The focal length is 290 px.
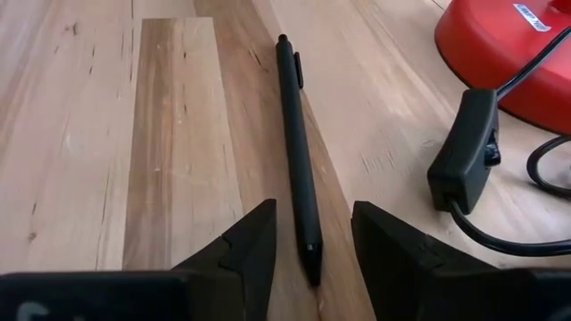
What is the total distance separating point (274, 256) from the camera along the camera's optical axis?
0.098 meters

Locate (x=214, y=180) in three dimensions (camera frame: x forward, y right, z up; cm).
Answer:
(12.3, -3.3, -0.9)

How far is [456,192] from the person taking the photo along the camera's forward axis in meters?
0.112

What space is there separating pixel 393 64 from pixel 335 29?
0.049 m

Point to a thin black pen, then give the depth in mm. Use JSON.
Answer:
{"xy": [299, 152], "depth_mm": 129}

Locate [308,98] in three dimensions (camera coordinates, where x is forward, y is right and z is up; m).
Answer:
(0.159, 0.009, 0.034)

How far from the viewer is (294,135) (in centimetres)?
13.5

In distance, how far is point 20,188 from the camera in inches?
4.41

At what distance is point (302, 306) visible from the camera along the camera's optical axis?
9.9cm

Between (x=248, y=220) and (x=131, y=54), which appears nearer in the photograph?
(x=248, y=220)

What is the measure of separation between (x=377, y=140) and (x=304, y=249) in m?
0.070

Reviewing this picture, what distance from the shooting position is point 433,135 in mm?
153

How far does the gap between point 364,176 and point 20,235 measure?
0.442ft

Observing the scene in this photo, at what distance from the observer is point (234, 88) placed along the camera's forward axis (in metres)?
0.157

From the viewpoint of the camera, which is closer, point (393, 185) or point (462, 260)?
point (462, 260)

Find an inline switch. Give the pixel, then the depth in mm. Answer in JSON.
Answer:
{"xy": [464, 156], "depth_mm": 113}

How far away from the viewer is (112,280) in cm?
3.5

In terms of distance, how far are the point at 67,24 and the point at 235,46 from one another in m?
0.102
